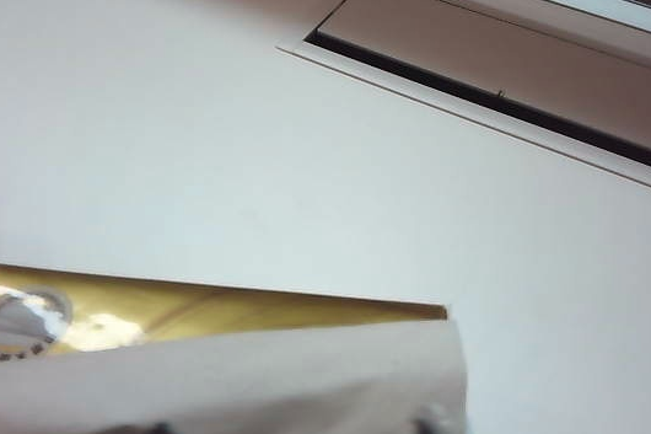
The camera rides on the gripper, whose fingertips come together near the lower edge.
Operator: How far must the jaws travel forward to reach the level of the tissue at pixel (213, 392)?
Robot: 0.4in.
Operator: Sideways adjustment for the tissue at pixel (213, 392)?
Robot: Left: 0.7in.
